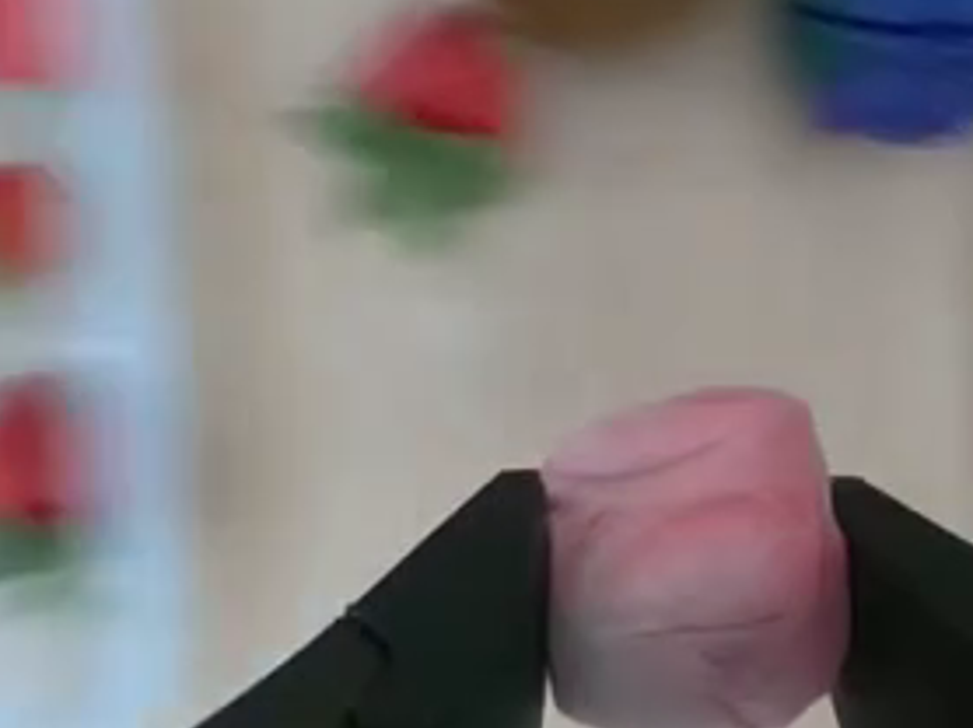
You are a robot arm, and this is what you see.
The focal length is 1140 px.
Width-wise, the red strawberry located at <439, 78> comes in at 2 cm.
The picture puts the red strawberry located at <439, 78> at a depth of 19 cm.
